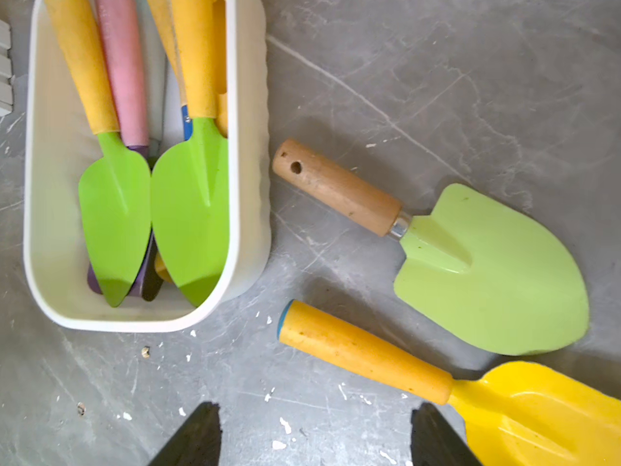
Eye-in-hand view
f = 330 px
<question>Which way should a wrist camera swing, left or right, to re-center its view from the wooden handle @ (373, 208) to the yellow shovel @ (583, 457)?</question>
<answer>Right</answer>
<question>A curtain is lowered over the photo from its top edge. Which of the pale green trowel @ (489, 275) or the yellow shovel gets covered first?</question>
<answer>The pale green trowel</answer>
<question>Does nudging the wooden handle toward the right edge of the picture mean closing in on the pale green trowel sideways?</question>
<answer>Yes</answer>
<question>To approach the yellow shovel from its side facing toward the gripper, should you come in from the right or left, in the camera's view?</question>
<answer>Left</answer>
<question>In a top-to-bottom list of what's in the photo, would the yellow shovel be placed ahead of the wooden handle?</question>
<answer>No</answer>
